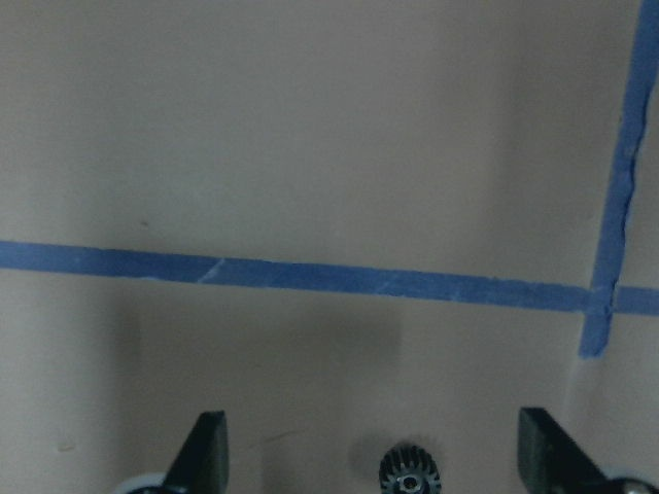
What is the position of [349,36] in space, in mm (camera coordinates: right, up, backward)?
(6, 70, -158)

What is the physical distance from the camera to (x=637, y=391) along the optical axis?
0.579 feet

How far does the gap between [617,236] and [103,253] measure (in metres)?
0.181

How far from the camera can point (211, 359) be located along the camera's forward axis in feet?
0.575

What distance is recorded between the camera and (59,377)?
0.177 meters

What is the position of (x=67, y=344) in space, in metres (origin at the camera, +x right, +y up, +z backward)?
(-0.097, -0.035, -0.175)

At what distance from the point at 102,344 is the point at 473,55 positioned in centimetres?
16.5

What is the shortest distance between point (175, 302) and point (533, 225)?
0.130 m

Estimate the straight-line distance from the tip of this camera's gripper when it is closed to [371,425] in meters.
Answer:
0.021

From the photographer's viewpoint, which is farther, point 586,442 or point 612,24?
point 586,442

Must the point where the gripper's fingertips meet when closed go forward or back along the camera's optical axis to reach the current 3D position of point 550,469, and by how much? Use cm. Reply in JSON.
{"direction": "back", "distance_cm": 3.7}

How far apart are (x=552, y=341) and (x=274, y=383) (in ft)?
0.337

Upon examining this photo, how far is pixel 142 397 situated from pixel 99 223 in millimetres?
66

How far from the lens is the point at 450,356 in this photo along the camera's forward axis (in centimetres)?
17.5

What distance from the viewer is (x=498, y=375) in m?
0.176

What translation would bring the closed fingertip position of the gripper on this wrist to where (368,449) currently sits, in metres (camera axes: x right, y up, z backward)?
(0.001, -0.018, -0.020)

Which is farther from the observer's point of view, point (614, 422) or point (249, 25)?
point (614, 422)

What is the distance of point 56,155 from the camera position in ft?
0.538

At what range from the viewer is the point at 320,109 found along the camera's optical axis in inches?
6.35

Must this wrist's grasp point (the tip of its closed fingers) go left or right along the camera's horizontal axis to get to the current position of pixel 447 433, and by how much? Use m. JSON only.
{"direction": "right", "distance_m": 0.031}

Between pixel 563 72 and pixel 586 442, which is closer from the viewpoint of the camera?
pixel 563 72

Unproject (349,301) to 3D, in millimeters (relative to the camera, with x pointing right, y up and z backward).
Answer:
(6, -19, -172)

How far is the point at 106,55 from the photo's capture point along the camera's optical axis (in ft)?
0.521

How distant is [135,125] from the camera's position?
0.162 m

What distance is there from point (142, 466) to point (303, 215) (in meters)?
0.115
